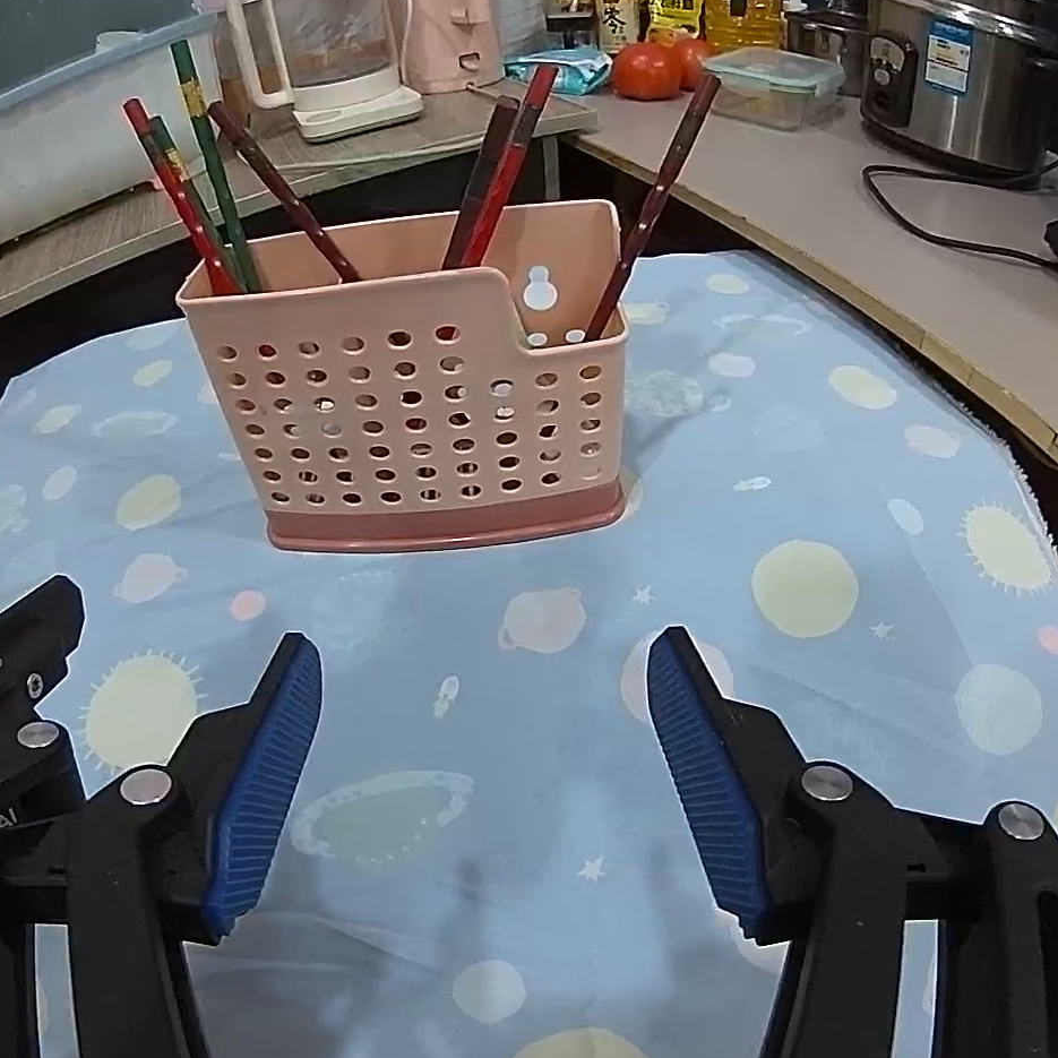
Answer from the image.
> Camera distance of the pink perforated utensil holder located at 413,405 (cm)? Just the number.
29.8
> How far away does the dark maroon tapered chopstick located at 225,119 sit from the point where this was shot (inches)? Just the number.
10.4
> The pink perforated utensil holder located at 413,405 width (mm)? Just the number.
181
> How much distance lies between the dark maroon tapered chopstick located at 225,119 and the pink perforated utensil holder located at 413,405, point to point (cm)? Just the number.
15.5
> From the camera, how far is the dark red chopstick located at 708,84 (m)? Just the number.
0.267
